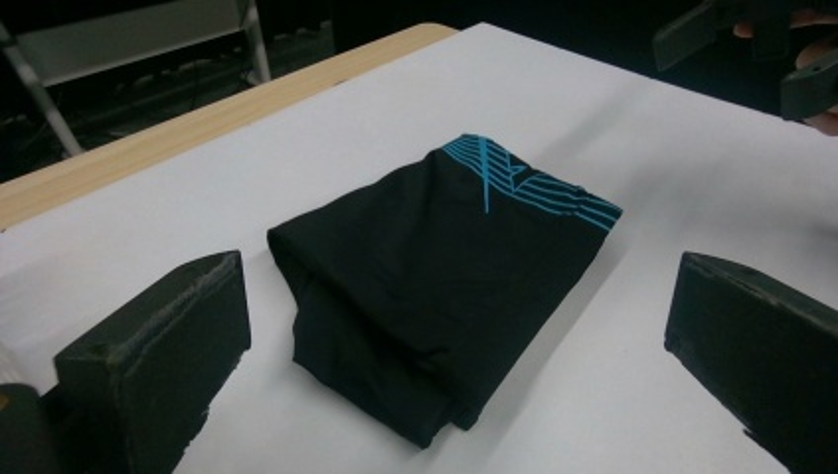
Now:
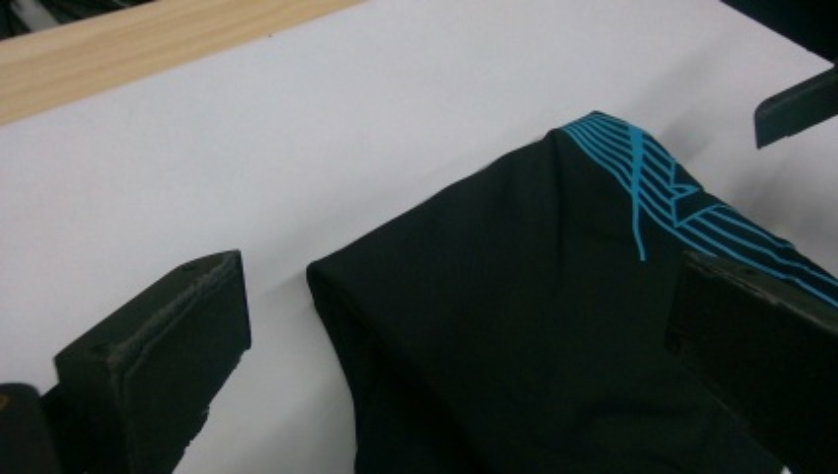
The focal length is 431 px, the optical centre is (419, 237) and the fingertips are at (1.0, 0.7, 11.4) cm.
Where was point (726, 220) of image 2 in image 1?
[543, 181]
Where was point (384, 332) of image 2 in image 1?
[308, 254]
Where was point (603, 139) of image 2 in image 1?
[464, 148]
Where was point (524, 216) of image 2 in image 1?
[404, 196]
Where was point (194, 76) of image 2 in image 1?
[201, 152]
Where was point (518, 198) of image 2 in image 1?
[401, 188]
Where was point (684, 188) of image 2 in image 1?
[518, 168]
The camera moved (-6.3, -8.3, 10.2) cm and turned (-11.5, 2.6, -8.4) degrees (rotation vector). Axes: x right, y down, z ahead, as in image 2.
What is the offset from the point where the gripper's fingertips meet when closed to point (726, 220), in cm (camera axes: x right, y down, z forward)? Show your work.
Same point in image 1: (543, 181)
Lens distortion: small
With the camera's turn undone = (543, 181) rotated by (11.5, -2.6, 8.4) degrees = (540, 109)
Disparity in x = 540 - 726 = -186 px
Pixels from centre = 540 - 419 = 121 px
Depth = (focal length * move right - pixels from centre * move ahead) / disparity = (431 * (-6.3) - 121 * 10.2) / (-186) = (-2715.3 - 1234.2) / (-186) = -3949.5 / (-186) = 21.2 cm
Right of the camera ≈ 15.3 cm
Down from the camera ≈ -0.8 cm
Offset = (right, down, depth) - fingertips = (15.3, -0.8, 21.2) - (1.0, 0.7, 11.4) = (14.3, -1.5, 9.8) cm
Would the fingertips close on that exact spot? no
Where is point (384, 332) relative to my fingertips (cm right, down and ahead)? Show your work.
Same point in image 1: (308, 254)
Lens distortion: small
With the camera's turn undone = (308, 254) rotated by (11.5, -2.6, 8.4) degrees = (290, 148)
Disparity in y = 148 - 332 = -184 px
Pixels from centre = 148 - 237 = -89 px
Depth = (focal length * move down - pixels from centre * move ahead) / disparity = (431 * (-8.3) - (-89) * 10.2) / (-184) = (-3577.3 - (-907.8)) / (-184) = -2669.5 / (-184) = 14.5 cm
Right of the camera = (x - centre x) * depth / focal length = (384 - 419) * 14.5 / 431 = -1.2 cm
Down from the camera = (y - centre y) * depth / focal length = (332 - 237) * 14.5 / 431 = 3.2 cm
Offset = (right, down, depth) - fingertips = (-1.2, 3.2, 14.5) - (1.0, 0.7, 11.4) = (-2.2, 2.5, 3.1) cm
Would the fingertips close on that exact spot? no
